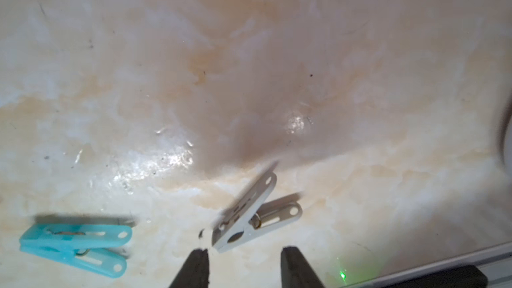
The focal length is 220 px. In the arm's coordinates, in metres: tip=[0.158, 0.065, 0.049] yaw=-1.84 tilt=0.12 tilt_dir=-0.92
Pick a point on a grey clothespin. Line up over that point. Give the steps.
Grey clothespin: pixel (249, 216)
Spot straight below the gripper: (236, 209)
Error right in the image ≈ 0.007 m
Error up in the image ≈ -0.001 m
Image right, in the arm's axes = (cos(yaw), sin(yaw)) = (cos(-1.84), sin(-1.84)) = (-0.266, -0.964)
Image up, in the arm's axes = (-sin(yaw), cos(yaw)) = (0.964, -0.266)
Move = error right × image right + error up × image up = 0.007 × (-0.266, -0.964) + (-0.001) × (0.964, -0.266) = (-0.003, -0.006) m
Goal = tip + move = (0.158, 0.065) + (-0.003, -0.006) = (0.155, 0.059) m
Distance to move = √((-0.003)² + (-0.006)²) = 0.007 m
Lined up already (within 0.02 m)? 0.007 < 0.02, so yes
